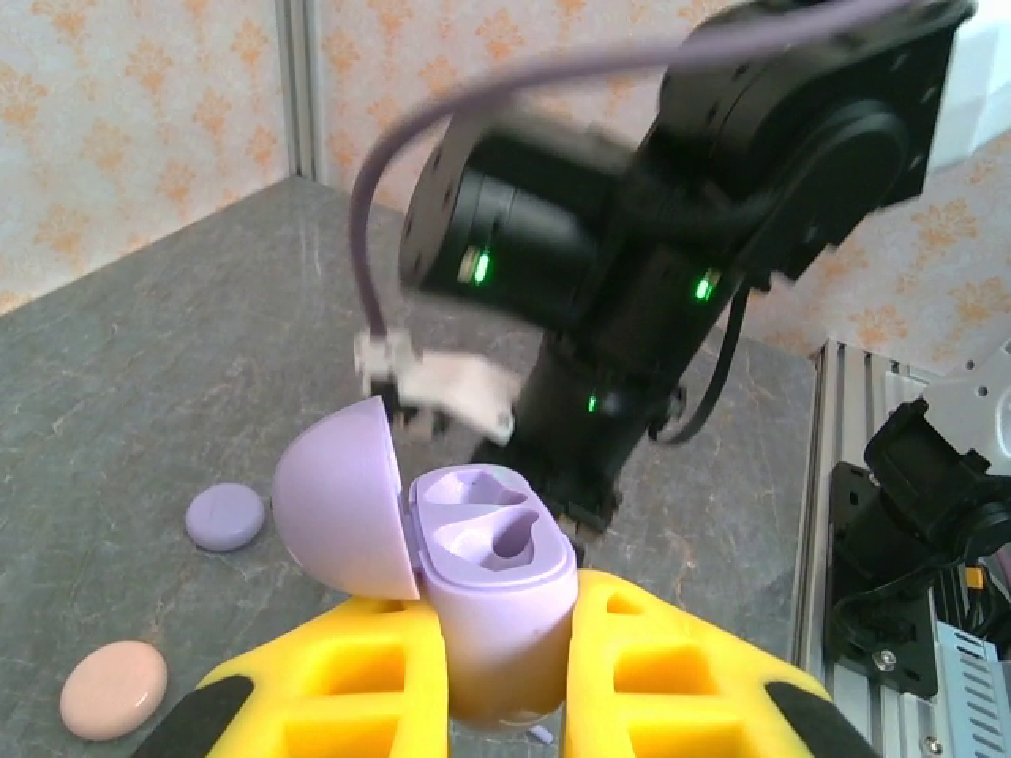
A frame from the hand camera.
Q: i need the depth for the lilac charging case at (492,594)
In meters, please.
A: Roughly 0.073m
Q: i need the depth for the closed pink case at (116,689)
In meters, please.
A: Roughly 0.325m
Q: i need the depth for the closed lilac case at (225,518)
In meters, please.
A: Roughly 0.410m
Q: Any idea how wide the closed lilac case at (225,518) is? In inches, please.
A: Roughly 2.0in
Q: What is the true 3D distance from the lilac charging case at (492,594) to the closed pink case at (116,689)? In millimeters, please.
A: Roughly 350mm
